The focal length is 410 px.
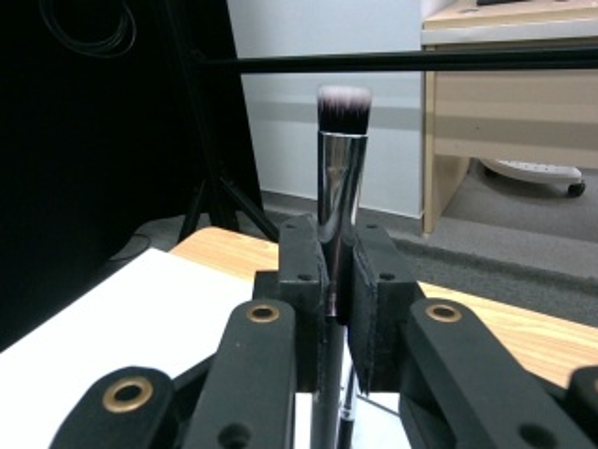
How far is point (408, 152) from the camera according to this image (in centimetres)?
140.5

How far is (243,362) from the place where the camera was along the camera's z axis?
5.8cm

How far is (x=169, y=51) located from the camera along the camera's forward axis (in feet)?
4.327

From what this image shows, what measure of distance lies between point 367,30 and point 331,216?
1.283m

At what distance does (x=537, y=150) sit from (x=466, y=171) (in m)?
0.664

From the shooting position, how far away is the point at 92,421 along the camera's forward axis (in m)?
0.050

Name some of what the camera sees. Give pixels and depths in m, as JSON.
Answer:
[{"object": "makeup brush", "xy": [342, 141], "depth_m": 0.089}]

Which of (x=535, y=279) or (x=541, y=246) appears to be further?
(x=541, y=246)

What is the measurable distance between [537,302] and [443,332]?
1339 mm

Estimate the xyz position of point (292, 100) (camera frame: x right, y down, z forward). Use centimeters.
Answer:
(-2.5, -46.8, 152.9)

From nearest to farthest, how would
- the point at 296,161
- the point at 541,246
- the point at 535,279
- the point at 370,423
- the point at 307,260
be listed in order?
the point at 307,260, the point at 370,423, the point at 535,279, the point at 541,246, the point at 296,161

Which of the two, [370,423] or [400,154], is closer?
[370,423]

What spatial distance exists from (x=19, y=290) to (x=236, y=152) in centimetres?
84.5

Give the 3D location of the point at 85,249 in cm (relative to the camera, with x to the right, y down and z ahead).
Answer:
(-72.7, 8.6, 136.3)

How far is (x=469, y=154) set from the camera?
4.358ft

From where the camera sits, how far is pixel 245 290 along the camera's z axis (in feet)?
1.471

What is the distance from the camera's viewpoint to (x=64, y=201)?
4.145 ft

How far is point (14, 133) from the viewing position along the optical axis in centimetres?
111.1
